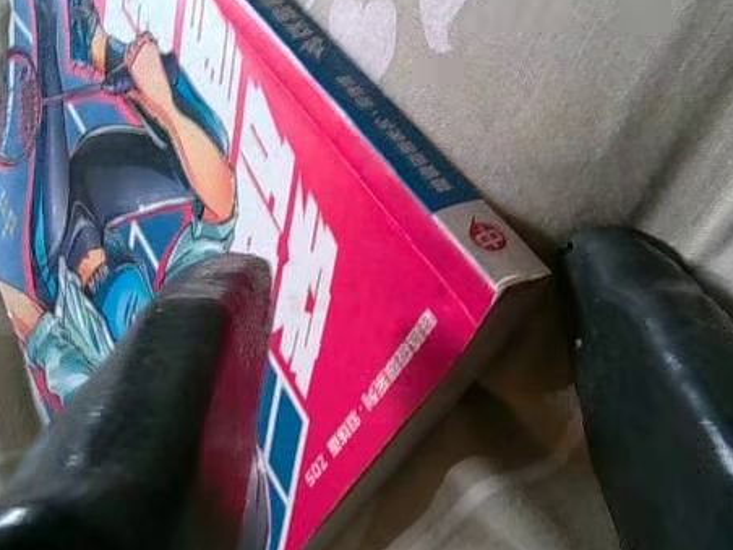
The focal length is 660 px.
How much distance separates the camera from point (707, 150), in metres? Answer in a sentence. The camera is separated from point (707, 150) by 0.078 metres.
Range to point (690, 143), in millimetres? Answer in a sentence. The depth of point (690, 143) is 79 millimetres.
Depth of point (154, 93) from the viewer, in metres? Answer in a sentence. The depth of point (154, 93) is 0.161 metres.
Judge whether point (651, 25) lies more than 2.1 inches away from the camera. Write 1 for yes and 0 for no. 1
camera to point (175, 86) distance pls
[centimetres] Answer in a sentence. From the lens, point (175, 86) is about 15.3 centimetres away.
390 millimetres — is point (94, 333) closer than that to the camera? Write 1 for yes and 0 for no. 1
